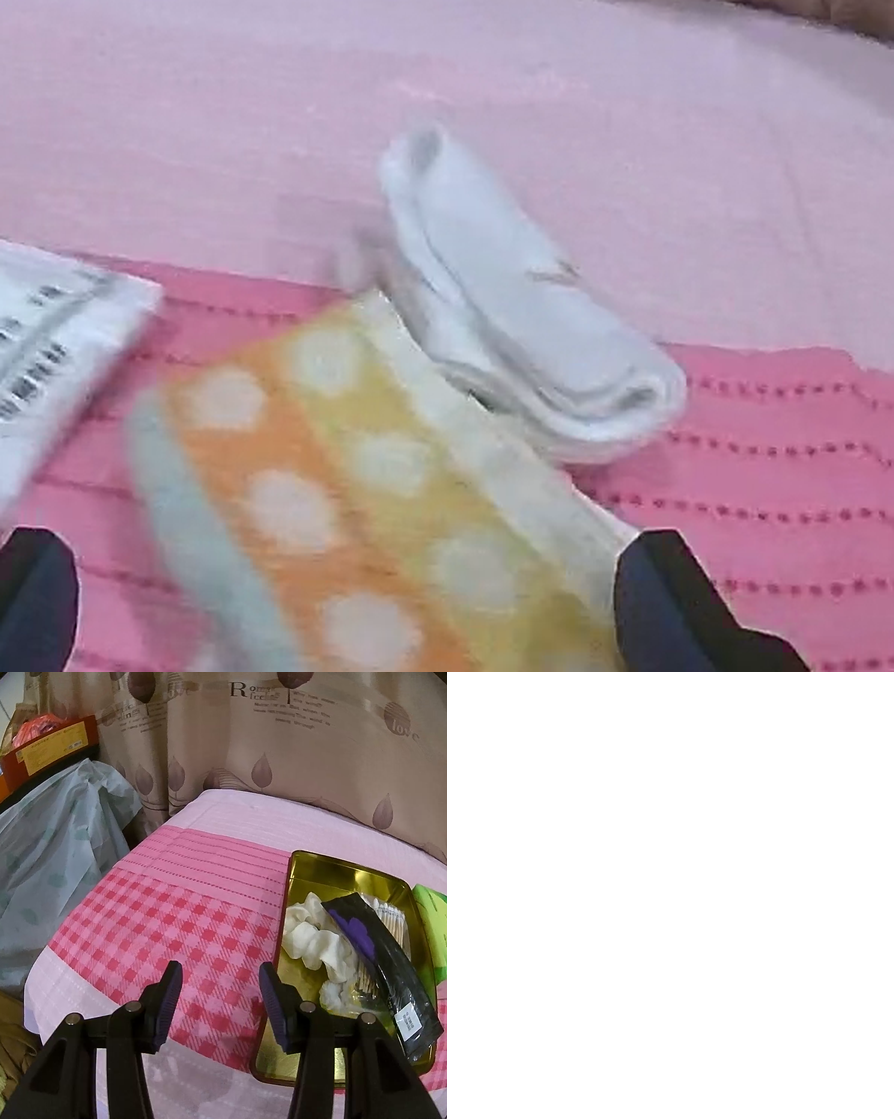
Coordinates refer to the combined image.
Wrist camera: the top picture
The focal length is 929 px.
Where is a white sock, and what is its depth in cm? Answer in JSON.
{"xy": [531, 305], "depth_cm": 18.3}
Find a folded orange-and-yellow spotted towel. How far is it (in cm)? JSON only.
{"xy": [426, 635], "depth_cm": 13.4}
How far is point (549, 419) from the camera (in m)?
0.174
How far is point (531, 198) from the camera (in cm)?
28.5
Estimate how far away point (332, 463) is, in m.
0.160
